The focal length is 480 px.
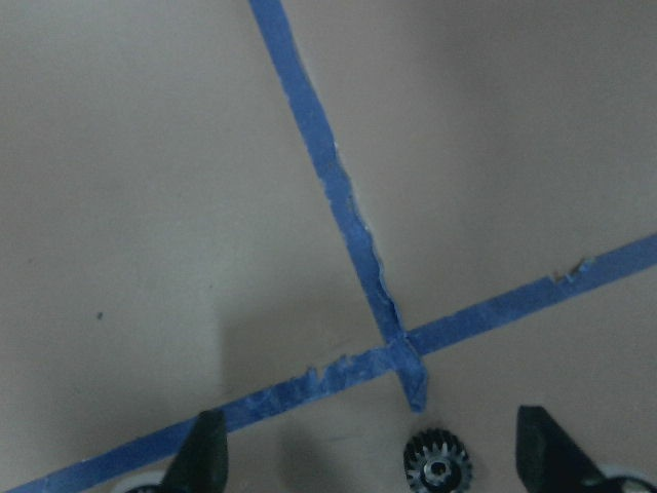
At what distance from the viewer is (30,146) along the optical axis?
0.165 meters

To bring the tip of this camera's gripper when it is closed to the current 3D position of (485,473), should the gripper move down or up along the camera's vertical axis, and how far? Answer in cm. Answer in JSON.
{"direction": "down", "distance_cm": 2.2}

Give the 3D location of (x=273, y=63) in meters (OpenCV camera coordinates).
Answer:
(-0.019, -0.062, 0.160)

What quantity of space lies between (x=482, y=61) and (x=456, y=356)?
0.100m

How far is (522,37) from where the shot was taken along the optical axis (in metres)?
0.156

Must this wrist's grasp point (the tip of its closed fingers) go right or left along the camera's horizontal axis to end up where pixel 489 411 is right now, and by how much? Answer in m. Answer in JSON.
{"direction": "right", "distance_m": 0.042}

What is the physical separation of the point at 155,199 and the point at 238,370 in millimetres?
66

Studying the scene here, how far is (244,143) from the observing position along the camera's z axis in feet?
0.532

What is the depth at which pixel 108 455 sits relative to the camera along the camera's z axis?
6.74 inches

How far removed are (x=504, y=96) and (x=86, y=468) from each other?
0.196 meters

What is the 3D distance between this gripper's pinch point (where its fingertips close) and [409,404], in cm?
1.6

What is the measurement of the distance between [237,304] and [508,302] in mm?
93

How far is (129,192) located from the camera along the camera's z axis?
16.5 cm

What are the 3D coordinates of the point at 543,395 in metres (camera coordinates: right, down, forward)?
(0.073, 0.051, 0.164)

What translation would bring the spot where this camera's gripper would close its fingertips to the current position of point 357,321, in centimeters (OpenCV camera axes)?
(-0.3, -3.2, 0.4)

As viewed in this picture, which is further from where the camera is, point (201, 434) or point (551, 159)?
point (551, 159)

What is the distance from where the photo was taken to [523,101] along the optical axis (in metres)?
0.158

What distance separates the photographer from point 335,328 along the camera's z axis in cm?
16.5

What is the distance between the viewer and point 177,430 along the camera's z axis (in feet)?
0.556

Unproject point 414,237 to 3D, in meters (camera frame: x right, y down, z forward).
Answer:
(0.028, -0.004, 0.162)

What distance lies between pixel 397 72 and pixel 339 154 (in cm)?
3.3

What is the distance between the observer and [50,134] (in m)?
0.164

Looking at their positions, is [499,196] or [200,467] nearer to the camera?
[200,467]

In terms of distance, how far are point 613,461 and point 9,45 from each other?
0.253m
